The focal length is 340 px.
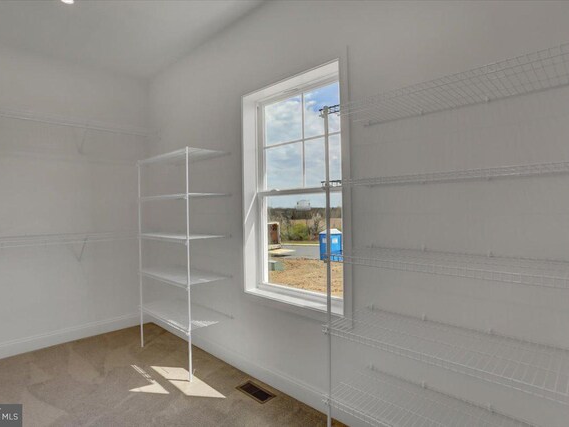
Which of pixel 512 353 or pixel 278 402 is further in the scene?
pixel 278 402

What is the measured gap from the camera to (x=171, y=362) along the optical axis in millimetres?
2719

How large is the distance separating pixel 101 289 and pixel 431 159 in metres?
3.21

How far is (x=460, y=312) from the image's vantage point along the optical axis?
1534 millimetres

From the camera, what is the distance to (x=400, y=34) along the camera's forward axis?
66.8 inches

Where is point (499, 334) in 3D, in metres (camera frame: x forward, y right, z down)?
(1.44, 0.88, 0.50)

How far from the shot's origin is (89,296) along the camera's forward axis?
3.26 metres

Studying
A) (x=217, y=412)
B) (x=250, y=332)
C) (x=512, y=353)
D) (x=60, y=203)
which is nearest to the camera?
(x=512, y=353)

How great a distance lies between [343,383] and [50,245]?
277 cm

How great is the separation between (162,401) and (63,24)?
2766mm

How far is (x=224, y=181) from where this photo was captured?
2.70 meters

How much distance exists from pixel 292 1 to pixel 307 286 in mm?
1840

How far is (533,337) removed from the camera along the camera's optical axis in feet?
4.49

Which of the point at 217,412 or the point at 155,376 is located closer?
the point at 217,412

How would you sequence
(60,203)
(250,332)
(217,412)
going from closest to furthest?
(217,412), (250,332), (60,203)

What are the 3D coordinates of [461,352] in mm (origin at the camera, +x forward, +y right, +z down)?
(1515, 768, 604)

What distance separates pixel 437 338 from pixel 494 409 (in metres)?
0.33

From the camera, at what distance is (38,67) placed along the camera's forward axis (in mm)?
2937

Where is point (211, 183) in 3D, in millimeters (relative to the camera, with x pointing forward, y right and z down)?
(2809, -606, -249)

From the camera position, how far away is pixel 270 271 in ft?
8.47

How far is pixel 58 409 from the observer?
6.79ft

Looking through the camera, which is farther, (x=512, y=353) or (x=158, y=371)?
(x=158, y=371)

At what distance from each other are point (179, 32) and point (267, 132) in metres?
1.05
